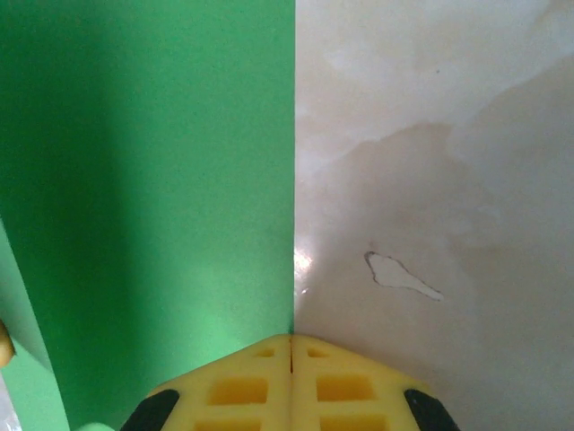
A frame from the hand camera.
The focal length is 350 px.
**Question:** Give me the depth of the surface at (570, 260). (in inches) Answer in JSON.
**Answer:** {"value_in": 2.3}

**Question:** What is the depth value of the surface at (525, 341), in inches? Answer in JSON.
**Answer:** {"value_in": 2.5}

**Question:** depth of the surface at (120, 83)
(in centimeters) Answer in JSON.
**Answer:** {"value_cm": 9.8}

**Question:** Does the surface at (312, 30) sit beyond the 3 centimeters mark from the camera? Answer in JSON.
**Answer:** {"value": true}

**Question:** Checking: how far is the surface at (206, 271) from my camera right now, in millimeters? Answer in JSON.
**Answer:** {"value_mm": 102}

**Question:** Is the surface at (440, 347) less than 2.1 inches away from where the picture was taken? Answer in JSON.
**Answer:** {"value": false}

